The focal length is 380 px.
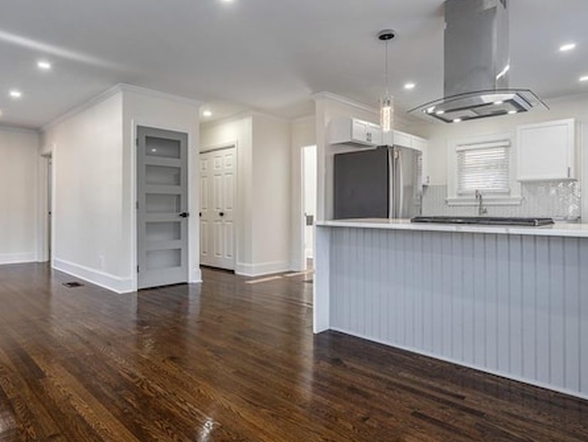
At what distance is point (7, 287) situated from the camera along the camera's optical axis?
4690 mm

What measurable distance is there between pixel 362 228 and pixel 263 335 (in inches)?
49.0

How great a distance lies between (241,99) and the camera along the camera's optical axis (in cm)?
528

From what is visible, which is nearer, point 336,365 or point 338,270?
point 336,365

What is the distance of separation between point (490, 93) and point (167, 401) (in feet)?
9.12

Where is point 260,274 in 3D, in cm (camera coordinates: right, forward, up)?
(-55, 609, -83)

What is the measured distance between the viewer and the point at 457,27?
9.32 feet

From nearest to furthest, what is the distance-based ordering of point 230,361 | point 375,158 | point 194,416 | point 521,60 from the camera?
point 194,416
point 230,361
point 521,60
point 375,158

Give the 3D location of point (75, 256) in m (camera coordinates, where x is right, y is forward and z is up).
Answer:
(-3.34, 5.53, -0.54)

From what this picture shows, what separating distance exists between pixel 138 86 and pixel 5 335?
308cm

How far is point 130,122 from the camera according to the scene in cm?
454

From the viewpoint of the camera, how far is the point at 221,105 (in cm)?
552

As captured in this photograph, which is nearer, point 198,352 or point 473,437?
point 473,437

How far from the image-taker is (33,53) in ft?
11.0

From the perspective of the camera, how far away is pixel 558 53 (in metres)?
4.06

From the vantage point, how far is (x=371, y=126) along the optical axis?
5.38 m

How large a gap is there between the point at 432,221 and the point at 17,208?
7279 mm

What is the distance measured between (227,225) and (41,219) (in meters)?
3.87

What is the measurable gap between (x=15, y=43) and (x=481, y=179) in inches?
243

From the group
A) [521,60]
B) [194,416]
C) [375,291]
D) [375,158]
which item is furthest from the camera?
[375,158]

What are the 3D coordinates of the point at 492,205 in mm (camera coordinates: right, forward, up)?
(2841, 6058, 240)

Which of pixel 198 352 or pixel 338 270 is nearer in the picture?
pixel 198 352

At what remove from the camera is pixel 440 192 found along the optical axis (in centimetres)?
659
